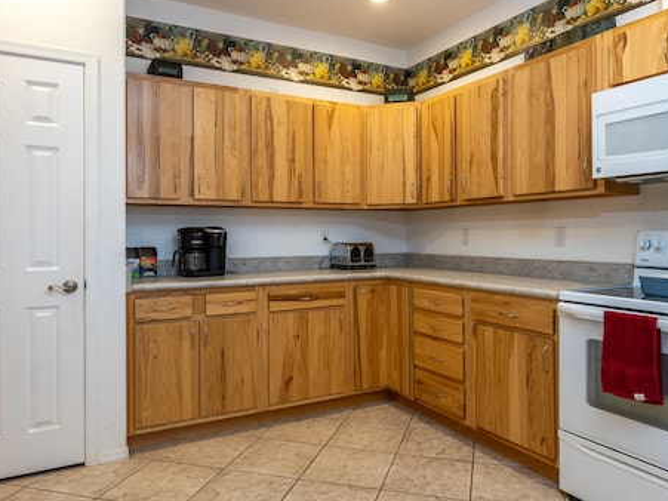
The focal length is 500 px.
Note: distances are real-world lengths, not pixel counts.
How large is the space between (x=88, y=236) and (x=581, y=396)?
2520mm

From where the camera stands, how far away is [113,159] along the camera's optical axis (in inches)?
106

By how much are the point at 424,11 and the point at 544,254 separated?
1.94m

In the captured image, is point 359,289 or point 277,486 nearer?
point 277,486

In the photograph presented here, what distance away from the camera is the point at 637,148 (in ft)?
7.06

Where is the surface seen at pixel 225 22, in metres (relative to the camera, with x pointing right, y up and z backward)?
(-0.79, 1.67, -3.63)

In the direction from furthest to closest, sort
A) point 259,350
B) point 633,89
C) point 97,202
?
point 259,350, point 97,202, point 633,89

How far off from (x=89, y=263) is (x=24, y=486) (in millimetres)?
1096

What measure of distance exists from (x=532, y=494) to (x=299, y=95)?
10.1 feet

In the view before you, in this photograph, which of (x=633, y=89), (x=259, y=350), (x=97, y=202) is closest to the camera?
(x=633, y=89)

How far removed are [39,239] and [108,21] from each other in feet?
3.92

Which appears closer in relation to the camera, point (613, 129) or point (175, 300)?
point (613, 129)

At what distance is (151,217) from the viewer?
3390mm

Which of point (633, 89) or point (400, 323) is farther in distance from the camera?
point (400, 323)

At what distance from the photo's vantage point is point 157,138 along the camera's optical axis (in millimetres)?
3074

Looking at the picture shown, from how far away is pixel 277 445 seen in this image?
2923 mm

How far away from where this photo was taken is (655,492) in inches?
74.0

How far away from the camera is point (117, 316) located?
2726 mm

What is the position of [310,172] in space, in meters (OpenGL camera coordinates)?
(-0.17, 0.57, -3.60)

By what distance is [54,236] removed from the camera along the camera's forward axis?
8.45 feet

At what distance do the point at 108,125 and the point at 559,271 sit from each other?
269 cm

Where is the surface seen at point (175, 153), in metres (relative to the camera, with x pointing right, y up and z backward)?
(-0.99, 0.61, -3.13)

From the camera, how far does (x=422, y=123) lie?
3.66 meters
